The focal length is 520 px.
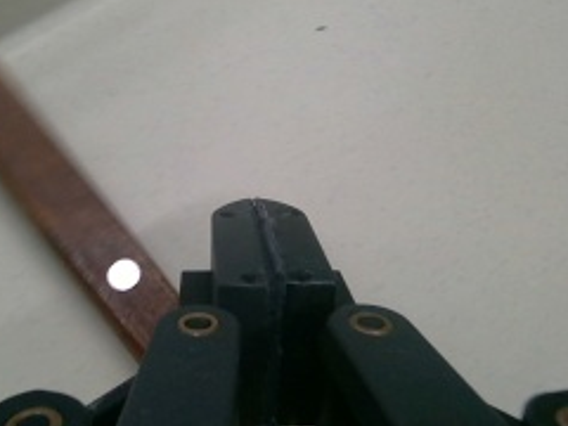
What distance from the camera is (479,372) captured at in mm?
121

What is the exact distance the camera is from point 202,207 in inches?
4.70

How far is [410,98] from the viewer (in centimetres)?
14.8

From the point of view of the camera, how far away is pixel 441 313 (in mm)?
125

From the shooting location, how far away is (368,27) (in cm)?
15.5

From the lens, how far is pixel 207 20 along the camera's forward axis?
0.463 ft

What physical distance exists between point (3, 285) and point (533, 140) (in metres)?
0.141

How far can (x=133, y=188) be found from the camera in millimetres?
117

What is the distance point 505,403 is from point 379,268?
0.039 meters

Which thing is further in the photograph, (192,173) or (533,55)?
(533,55)

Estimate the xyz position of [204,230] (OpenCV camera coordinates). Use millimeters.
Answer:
(-18, 4, 117)

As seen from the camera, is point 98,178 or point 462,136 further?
point 462,136

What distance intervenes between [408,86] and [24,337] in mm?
117

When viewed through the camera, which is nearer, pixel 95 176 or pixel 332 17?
pixel 95 176

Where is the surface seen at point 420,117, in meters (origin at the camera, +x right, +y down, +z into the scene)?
(0.036, -0.026, 0.147)

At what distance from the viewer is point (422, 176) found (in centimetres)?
13.9

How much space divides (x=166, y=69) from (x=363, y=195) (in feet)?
0.194

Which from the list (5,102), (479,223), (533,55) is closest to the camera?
(5,102)

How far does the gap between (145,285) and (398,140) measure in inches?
3.03

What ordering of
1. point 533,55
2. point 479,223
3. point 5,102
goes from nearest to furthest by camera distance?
1. point 5,102
2. point 479,223
3. point 533,55

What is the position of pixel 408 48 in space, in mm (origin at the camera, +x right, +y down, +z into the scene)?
(34, -47, 155)

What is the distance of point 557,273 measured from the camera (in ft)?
0.453

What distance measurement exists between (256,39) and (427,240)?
0.228ft
